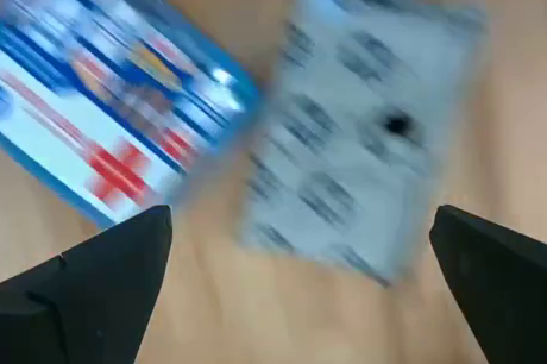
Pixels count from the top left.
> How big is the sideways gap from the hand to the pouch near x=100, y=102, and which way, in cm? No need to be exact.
left by 12
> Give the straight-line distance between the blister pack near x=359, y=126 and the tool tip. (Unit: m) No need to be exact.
0.13
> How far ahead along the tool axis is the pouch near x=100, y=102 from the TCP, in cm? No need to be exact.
13
